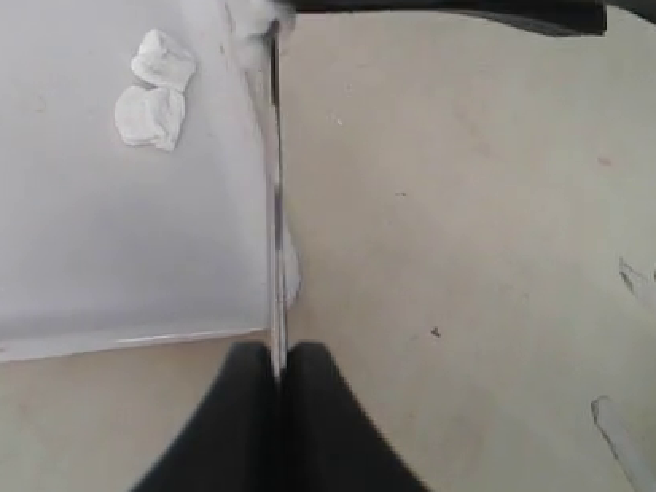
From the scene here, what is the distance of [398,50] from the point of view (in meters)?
0.446

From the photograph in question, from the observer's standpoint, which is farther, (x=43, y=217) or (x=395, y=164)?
(x=395, y=164)

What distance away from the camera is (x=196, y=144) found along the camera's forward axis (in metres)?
0.331

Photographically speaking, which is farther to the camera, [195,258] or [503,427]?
[503,427]

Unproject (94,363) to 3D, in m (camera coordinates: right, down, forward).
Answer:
(-0.080, 0.040, 0.267)

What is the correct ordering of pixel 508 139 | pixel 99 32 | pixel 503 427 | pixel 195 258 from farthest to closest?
pixel 508 139, pixel 503 427, pixel 99 32, pixel 195 258

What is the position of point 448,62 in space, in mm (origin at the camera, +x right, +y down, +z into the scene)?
(72, -109, 468)

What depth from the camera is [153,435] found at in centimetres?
26.9

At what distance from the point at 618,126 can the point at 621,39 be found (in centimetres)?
10.5

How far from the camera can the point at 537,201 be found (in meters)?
0.454

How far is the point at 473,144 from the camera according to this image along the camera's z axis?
0.445 meters

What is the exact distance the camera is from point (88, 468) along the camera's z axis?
252 millimetres

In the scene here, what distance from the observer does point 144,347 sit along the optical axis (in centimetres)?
27.9

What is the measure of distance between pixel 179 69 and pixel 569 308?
0.778ft

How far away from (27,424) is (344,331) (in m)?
0.135

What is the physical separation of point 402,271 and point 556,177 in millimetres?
156

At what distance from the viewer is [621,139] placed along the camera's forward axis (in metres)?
0.540

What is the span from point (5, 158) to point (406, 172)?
7.89 inches

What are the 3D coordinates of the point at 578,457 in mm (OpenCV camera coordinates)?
(114, 97, 381)

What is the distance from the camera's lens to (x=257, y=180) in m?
0.336

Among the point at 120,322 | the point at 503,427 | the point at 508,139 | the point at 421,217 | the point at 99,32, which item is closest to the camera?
the point at 120,322

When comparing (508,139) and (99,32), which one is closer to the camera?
(99,32)

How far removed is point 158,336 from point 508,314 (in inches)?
7.54
